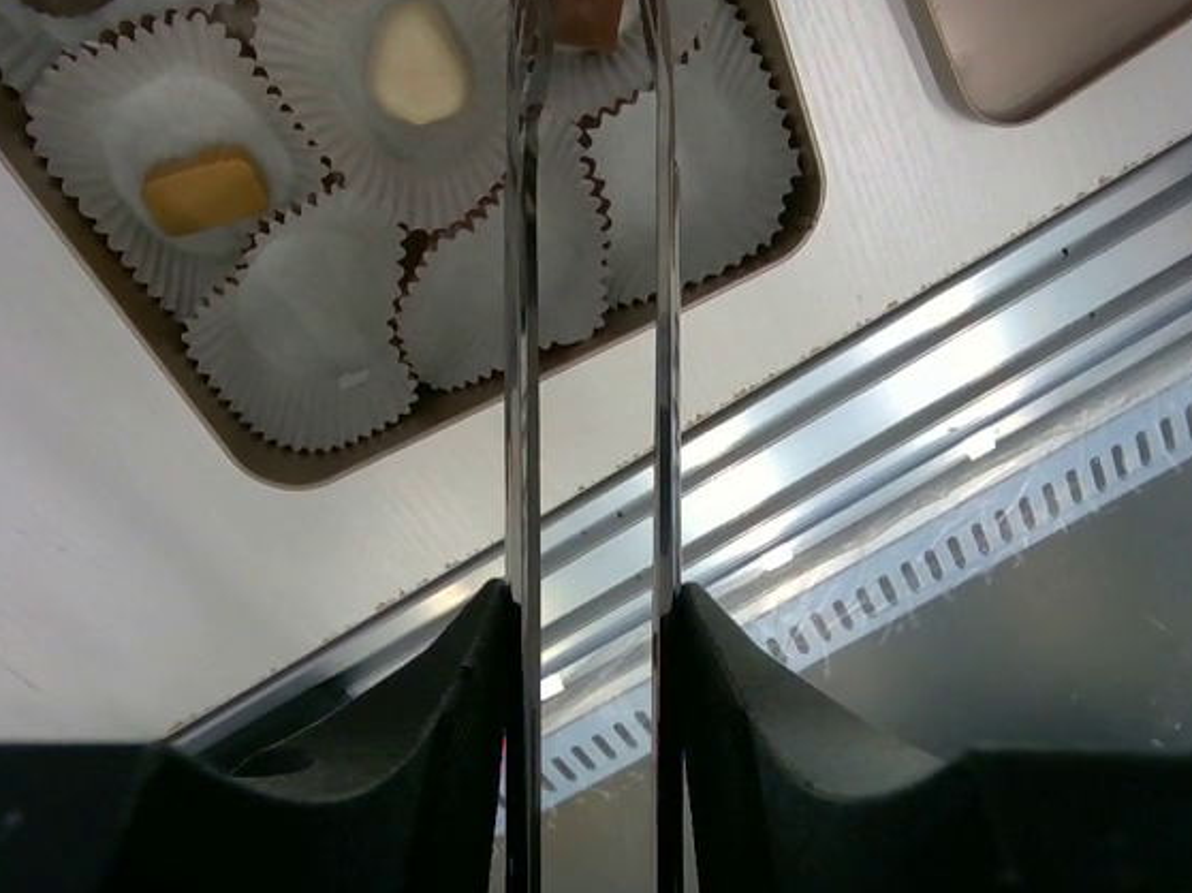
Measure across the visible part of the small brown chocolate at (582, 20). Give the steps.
Physical size ≈ 1.7 cm
Edge pixels: (556, 20), (618, 20)
Apparent size = 618 - 556 = 62 px
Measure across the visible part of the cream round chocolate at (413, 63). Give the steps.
Physical size ≈ 2.9 cm
Edge pixels: (368, 86), (460, 41)
Apparent size = √((460 - 368)² + (86 - 41)²) = 102 px
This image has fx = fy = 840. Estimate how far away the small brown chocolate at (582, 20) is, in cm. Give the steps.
Depth = focal length × physical size / apparent size = 840 × 1.7 / 62 = 23.0 cm
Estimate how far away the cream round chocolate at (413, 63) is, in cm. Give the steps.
Depth = focal length × physical size / apparent size = 840 × 2.9 / 102 = 23.9 cm
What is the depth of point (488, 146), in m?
0.240
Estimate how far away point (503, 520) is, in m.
0.321
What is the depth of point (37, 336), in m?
0.266
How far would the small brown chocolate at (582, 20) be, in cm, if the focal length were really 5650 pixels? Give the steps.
Depth = focal length × physical size / apparent size = 5650 × 1.7 / 62 = 154.9 cm
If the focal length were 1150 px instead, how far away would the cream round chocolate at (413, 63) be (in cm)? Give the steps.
Depth = focal length × physical size / apparent size = 1150 × 2.9 / 102 = 32.7 cm
